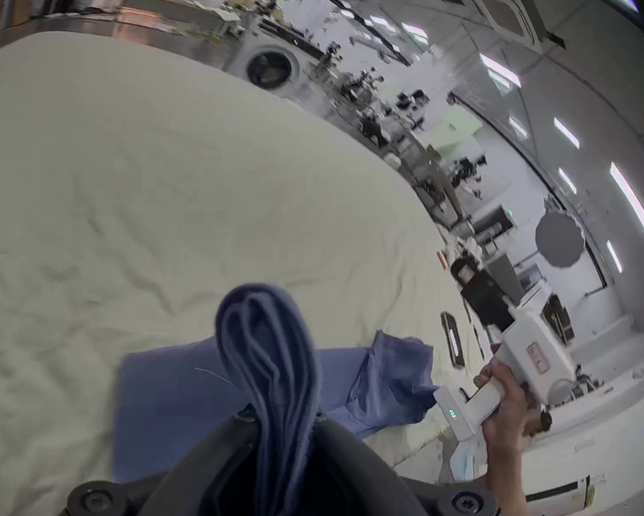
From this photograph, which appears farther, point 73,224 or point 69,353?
point 73,224

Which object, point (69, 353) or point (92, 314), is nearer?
point (69, 353)

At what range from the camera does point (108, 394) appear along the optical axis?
0.13 meters

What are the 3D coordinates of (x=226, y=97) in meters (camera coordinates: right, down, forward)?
(-0.244, -0.456, 0.584)

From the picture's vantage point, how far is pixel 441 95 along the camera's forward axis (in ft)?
19.83

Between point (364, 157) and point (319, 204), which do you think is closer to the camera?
point (319, 204)

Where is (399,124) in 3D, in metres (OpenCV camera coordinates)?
(1.800, -2.995, 5.124)

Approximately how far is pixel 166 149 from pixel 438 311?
2.443ft

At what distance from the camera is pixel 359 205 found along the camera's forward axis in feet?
2.19

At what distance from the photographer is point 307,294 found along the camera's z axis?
1.166 feet

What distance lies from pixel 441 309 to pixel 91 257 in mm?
792

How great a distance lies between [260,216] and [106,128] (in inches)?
11.77

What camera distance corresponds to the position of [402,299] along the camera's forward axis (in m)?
0.55

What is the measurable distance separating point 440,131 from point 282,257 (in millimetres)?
6255

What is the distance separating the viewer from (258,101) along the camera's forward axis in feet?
2.30

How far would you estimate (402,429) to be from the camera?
0.34 meters

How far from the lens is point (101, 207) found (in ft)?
0.69

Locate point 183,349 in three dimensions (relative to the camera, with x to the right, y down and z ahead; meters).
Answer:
(-0.128, 0.084, 0.199)

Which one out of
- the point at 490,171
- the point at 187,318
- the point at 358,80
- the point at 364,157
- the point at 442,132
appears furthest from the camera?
the point at 358,80

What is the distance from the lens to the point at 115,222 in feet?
0.71

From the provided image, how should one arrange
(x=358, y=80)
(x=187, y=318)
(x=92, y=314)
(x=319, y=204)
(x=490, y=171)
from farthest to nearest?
(x=358, y=80) → (x=490, y=171) → (x=319, y=204) → (x=187, y=318) → (x=92, y=314)

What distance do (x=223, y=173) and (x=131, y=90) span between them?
12.56 inches

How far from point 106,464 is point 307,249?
0.39m
